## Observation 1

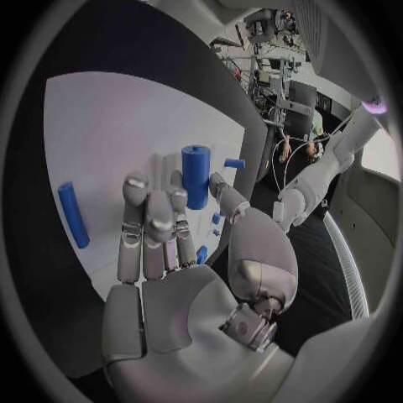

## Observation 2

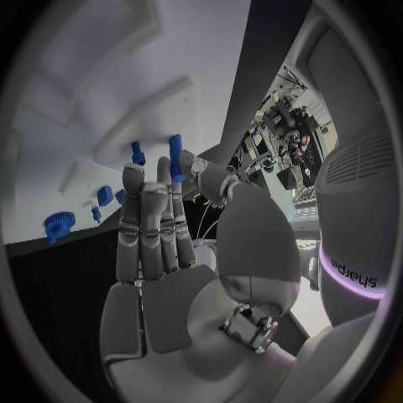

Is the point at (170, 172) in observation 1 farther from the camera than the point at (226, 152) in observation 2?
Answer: no
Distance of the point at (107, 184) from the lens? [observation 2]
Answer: 129 mm
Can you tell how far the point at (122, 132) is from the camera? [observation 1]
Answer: 87 mm
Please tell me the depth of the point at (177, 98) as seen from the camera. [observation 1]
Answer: 116 mm
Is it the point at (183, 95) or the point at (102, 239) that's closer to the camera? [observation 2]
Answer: the point at (183, 95)
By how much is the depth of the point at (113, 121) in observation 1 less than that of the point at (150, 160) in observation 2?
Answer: 71 mm
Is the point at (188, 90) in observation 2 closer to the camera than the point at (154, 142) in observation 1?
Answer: yes
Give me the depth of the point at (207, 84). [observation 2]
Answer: 84 mm
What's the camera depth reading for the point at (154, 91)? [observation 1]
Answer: 93 mm
